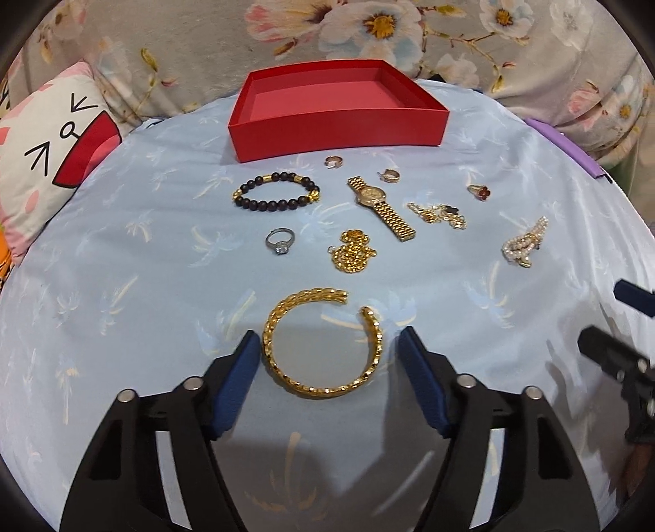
Q1. The spot at (x=378, y=472) or the spot at (x=469, y=195): which one is farther away from the camera? Format: JSON
A1. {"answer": "spot at (x=469, y=195)"}

Q2. The spot at (x=287, y=273) or the spot at (x=425, y=104): which one is farther away from the camera? Format: JSON
A2. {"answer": "spot at (x=425, y=104)"}

Q3. The spot at (x=483, y=347) or the spot at (x=174, y=166): which one is farther away from the camera? Format: JSON
A3. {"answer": "spot at (x=174, y=166)"}

